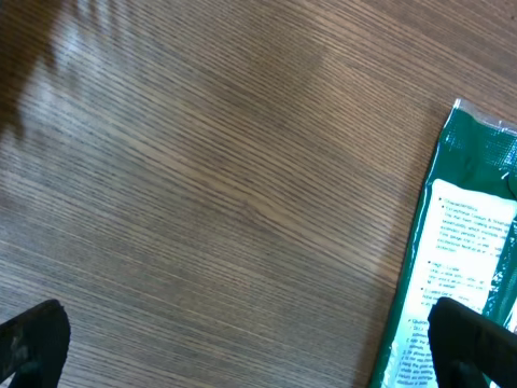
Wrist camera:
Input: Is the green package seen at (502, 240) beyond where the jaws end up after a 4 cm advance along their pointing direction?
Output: yes
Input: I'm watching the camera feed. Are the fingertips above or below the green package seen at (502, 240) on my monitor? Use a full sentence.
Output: The fingertips appear below the green package seen at (502, 240) in the camera image.
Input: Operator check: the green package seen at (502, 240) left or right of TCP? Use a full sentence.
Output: From the hand's current position, the green package seen at (502, 240) is to the right.
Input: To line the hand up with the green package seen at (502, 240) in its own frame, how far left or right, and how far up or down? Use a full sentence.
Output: The alignment correction needed for the green package seen at (502, 240) in the gripper's own frame is 14.8 cm to the right and 4.1 cm down.
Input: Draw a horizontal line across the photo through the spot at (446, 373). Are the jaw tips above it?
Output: Yes.
